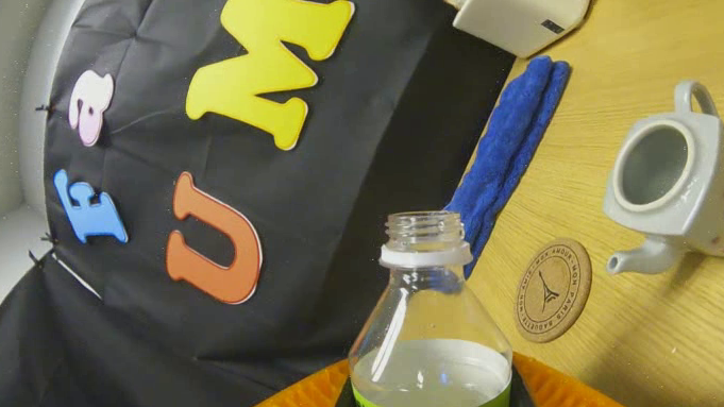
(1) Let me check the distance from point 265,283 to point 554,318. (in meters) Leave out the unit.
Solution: 0.627
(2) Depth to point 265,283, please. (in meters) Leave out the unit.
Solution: 0.705
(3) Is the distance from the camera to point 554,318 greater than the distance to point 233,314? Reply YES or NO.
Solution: NO.
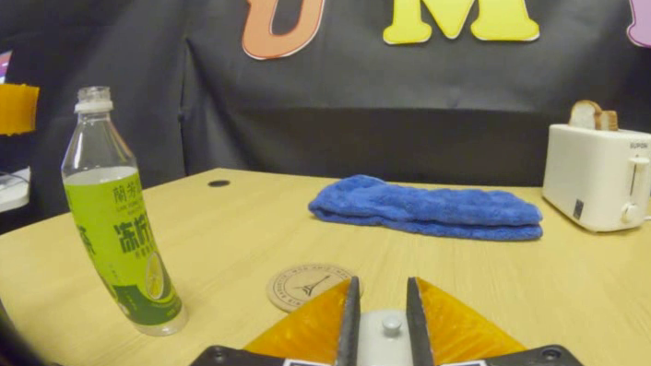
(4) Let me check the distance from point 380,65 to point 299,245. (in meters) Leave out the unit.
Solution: 0.483
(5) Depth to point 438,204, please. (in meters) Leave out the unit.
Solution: 0.390
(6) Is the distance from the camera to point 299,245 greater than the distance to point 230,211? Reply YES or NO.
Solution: NO.
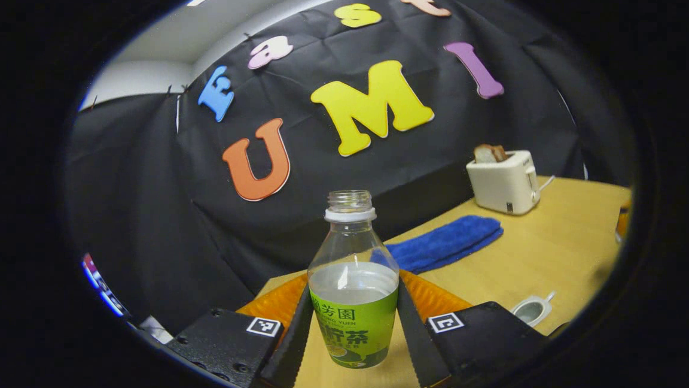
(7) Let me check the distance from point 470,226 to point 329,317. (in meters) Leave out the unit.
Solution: 0.424
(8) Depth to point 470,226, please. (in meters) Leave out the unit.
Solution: 0.382
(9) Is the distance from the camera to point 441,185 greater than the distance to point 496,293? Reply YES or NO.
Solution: YES.
